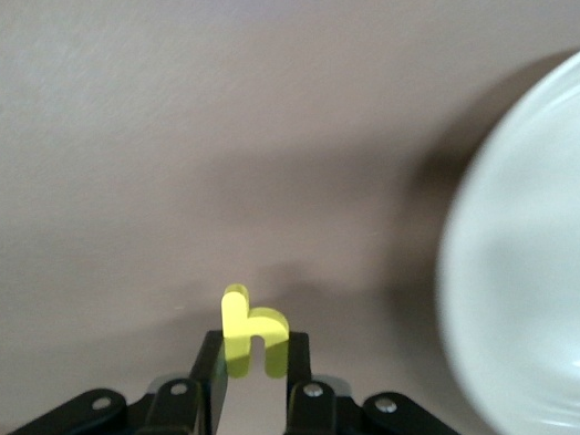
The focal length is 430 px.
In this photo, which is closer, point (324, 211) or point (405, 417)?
point (405, 417)

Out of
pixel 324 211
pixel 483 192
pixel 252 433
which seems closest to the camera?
pixel 483 192

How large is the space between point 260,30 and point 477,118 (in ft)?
0.32

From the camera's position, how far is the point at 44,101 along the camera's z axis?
0.17m

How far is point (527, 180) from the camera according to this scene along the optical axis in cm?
17.7

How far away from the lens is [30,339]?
0.20 metres

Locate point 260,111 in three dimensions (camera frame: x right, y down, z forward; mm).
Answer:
(-12, -44, 175)

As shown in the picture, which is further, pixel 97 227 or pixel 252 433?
pixel 252 433

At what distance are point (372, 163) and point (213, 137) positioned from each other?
0.07 metres

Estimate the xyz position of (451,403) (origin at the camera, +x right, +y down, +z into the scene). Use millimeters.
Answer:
(77, 89, 208)

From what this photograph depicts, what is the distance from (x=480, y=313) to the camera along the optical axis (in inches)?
7.20

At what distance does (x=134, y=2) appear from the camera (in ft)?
0.54

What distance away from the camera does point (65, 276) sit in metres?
0.19

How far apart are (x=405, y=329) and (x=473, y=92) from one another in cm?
10.8

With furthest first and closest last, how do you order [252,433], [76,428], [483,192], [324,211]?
[252,433]
[324,211]
[483,192]
[76,428]

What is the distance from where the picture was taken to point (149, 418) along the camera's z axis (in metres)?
0.11

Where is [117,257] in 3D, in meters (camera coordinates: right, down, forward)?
(-0.075, 0.017, 0.187)

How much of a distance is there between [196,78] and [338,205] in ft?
0.26

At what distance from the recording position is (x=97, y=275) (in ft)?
0.62

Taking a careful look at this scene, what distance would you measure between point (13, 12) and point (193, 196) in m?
0.10

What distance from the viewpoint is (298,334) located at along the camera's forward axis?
0.508ft

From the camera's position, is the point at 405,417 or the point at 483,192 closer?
the point at 405,417

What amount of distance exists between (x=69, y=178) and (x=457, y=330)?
172 millimetres
